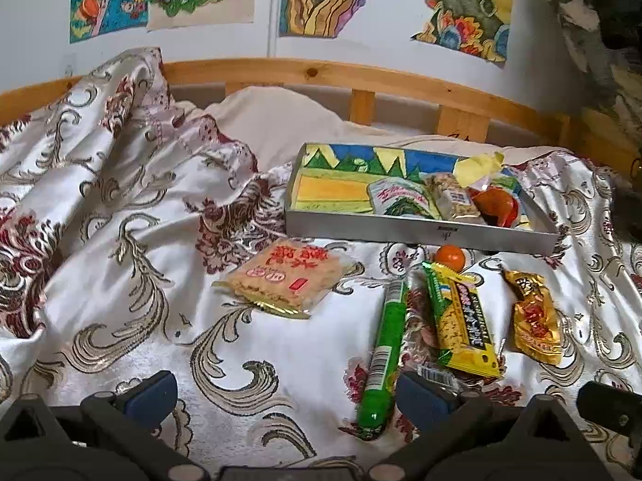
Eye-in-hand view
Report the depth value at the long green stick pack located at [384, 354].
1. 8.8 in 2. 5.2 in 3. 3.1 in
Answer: 1.
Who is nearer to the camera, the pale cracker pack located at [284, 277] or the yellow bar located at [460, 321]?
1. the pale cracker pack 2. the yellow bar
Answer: 2.
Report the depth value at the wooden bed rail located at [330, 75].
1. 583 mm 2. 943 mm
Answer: 1.
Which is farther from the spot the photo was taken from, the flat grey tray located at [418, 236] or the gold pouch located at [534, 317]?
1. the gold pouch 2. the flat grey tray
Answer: 2.
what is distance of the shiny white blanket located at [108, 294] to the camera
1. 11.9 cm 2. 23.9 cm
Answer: 2.
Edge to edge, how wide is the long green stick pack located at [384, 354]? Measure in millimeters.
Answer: 19 mm.
